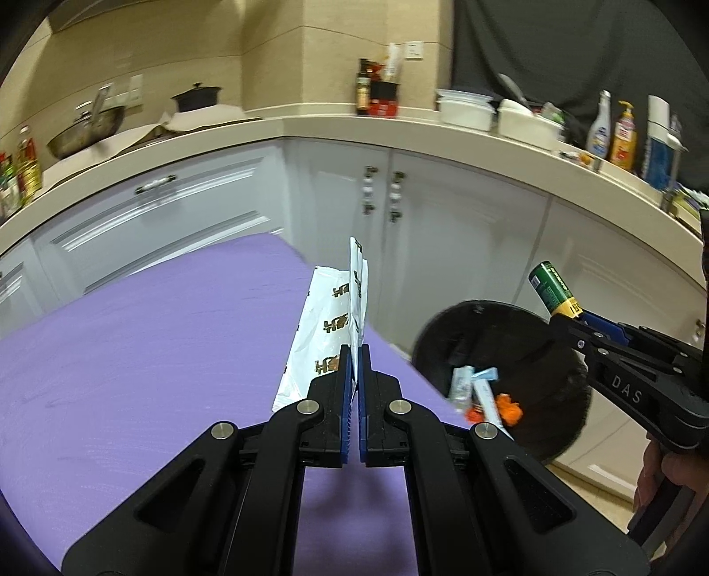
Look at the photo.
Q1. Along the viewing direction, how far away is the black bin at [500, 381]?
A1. 16.9 inches

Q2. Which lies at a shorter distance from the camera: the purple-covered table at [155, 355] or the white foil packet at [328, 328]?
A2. the white foil packet

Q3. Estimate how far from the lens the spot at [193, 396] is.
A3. 7.3 inches

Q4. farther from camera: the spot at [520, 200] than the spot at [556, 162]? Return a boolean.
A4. true

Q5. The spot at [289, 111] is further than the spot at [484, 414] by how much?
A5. 17.8 inches

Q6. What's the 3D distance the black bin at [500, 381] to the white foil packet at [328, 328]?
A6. 16.9 inches

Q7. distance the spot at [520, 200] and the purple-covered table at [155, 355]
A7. 22.3 inches

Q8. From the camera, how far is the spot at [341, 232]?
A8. 30.3 inches

